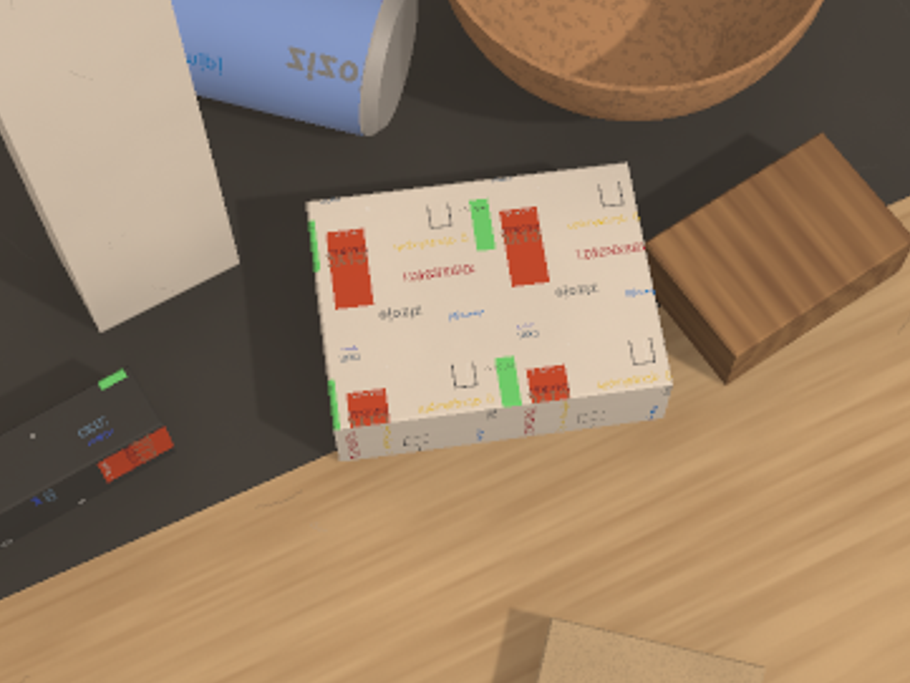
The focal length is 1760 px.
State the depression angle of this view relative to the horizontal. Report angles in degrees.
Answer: 66
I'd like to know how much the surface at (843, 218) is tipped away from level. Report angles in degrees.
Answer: 0
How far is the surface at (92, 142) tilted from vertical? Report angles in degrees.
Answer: 0
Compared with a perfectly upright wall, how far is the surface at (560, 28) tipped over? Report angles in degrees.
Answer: 90
